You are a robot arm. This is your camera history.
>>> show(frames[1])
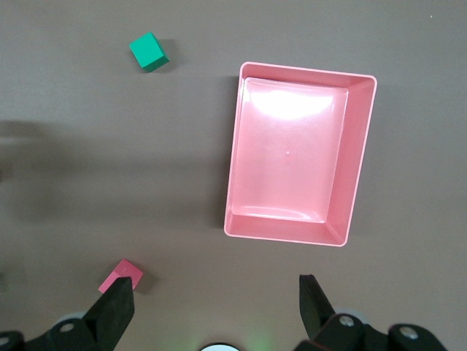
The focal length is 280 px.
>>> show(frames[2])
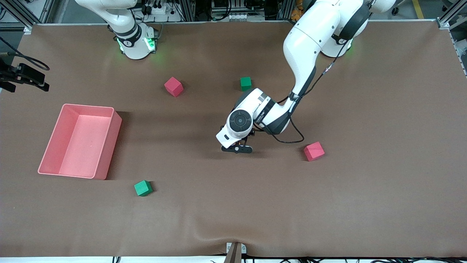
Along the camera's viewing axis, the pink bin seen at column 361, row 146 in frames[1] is 21.0 in out.
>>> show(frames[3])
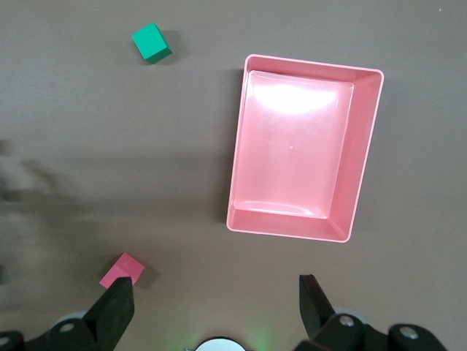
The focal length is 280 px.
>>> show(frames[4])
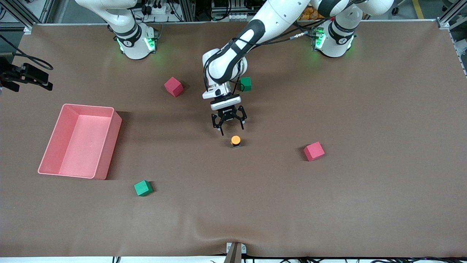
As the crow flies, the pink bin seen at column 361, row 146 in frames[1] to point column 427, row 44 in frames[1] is 10.4 in.
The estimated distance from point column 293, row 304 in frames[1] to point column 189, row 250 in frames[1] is 11.4 in.
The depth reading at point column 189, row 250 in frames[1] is 26.5 in.
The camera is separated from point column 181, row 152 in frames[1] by 24.6 in.
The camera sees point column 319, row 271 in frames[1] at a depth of 26.8 in.
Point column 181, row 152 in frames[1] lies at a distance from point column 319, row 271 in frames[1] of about 17.0 in.
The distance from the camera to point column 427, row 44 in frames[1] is 22.4 in.
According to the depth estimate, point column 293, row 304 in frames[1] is 27.6 in from the camera.
